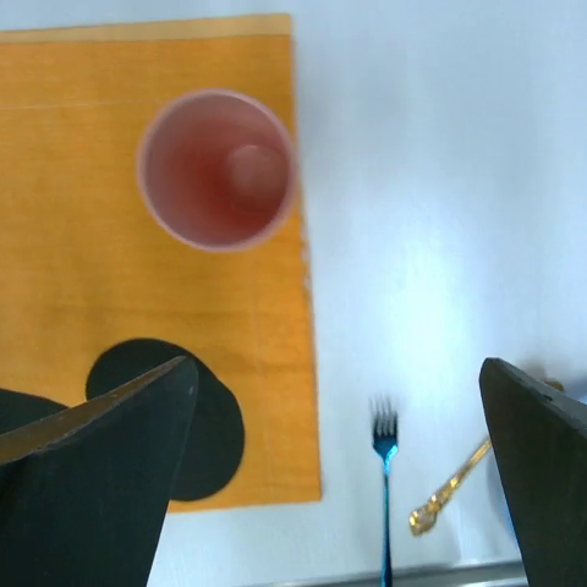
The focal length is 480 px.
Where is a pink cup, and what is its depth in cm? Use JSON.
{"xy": [217, 165], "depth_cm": 36.5}
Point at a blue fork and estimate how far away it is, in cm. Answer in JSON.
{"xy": [385, 421], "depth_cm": 44.1}
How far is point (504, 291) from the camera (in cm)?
41.9
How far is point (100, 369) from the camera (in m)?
0.41
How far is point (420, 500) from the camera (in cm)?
46.3
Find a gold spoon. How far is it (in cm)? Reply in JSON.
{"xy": [423, 519], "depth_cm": 46.6}
